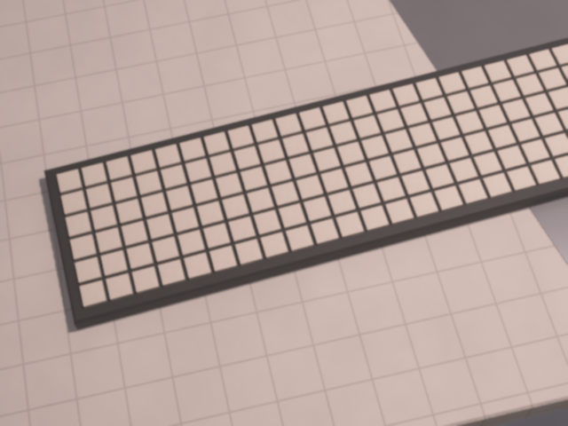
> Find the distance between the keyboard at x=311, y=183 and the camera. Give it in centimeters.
Roughly 72.8 centimetres
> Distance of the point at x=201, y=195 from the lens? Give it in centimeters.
Roughly 72.5 centimetres
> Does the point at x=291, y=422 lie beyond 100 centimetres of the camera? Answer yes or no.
No
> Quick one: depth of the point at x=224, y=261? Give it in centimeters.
Roughly 70.0 centimetres
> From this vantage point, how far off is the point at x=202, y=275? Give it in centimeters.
Roughly 69.7 centimetres
